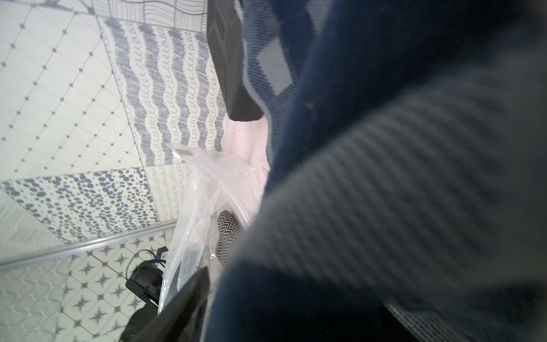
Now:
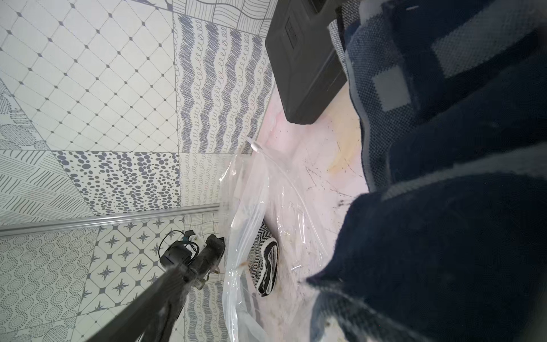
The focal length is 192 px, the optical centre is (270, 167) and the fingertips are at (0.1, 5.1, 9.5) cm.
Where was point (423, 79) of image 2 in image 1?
[297, 48]
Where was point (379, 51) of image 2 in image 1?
[261, 23]
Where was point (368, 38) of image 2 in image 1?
[252, 10]
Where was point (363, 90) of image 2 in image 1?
[252, 73]
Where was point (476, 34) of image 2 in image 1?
out of view
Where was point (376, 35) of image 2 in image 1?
[259, 5]
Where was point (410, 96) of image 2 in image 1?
[290, 73]
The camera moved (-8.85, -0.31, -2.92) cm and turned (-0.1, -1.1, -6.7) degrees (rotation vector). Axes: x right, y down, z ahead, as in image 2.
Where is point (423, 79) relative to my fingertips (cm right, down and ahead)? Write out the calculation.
In image 1: (297, 48)
Lens distortion: small
With the camera's turn undone = (297, 48) rotated by (0.1, 1.1, 6.7) degrees = (315, 51)
Shift in x = 315 - 423 = -108 px
Pixels from centre = 315 - 270 = 45 px
Depth = (focal length × move right - pixels from centre × move ahead) / shift = (192 × (-8.85) - 45 × (-2.92)) / (-108) = (-1699.2 - (-131.4)) / (-108) = -1567.8 / (-108) = 14.5 cm
Right of the camera ≈ 11.6 cm
Down from the camera ≈ -6.2 cm
From the fingertips = (right, down, depth) - fingertips = (11.6, -6.2, 14.5) - (0.1, 5.1, 9.5) = (11.5, -11.3, 5.0) cm
Between the fingers? no
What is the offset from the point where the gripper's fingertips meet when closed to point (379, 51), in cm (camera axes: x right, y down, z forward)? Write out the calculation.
In image 1: (261, 23)
Lens distortion: small
With the camera's turn undone = (261, 23) rotated by (0.1, 1.1, 6.7) degrees = (282, 23)
Shift in x = 282 - 379 = -97 px
Pixels from centre = 282 - 270 = 12 px
Depth = (focal length × move right - pixels from centre × move ahead) / shift = (192 × (-8.85) - 12 × (-2.92)) / (-97) = (-1699.2 - (-35.04)) / (-97) = -1664.16 / (-97) = 17.2 cm
Right of the camera ≈ 9.8 cm
Down from the camera ≈ -9.8 cm
From the fingertips = (right, down, depth) - fingertips = (9.8, -9.8, 17.2) - (0.1, 5.1, 9.5) = (9.7, -14.9, 7.7) cm
Between the fingers? no
